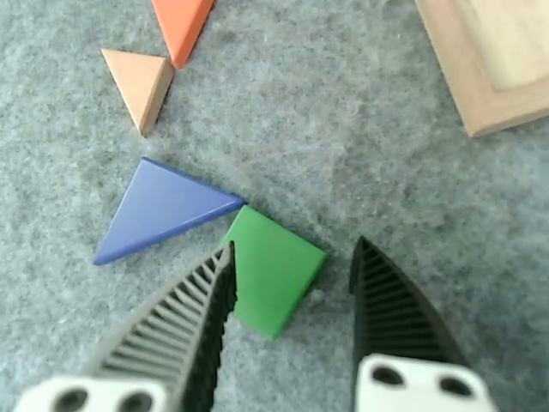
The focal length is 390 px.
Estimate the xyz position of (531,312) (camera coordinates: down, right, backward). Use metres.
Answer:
(0.032, 0.079, -0.119)

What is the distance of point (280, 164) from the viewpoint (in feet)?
0.479

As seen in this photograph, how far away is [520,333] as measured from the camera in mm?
119

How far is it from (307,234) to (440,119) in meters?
0.060

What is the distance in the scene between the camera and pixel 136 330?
0.090 meters

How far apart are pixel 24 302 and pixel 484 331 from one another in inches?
6.97

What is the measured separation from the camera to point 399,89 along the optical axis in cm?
13.8

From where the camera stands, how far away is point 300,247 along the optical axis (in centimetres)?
13.0

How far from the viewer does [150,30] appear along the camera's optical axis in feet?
0.553

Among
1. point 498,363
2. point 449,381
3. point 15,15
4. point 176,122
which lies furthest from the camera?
point 15,15

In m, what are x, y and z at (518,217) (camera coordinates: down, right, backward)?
(0.003, 0.078, -0.124)

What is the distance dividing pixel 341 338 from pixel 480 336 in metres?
0.043

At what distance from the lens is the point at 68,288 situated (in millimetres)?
161

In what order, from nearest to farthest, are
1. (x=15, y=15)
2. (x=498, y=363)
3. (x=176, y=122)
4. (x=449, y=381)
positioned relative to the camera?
(x=449, y=381)
(x=498, y=363)
(x=176, y=122)
(x=15, y=15)

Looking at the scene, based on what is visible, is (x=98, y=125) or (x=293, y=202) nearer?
(x=293, y=202)

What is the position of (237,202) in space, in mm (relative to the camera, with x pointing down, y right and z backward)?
(-2, -13, -141)

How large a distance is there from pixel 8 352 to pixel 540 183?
8.36 inches

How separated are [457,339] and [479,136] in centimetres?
6.6

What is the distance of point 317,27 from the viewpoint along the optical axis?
15.1 centimetres

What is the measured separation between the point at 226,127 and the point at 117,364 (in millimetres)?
99

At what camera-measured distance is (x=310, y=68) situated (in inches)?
5.85

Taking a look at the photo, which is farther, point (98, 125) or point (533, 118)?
point (98, 125)
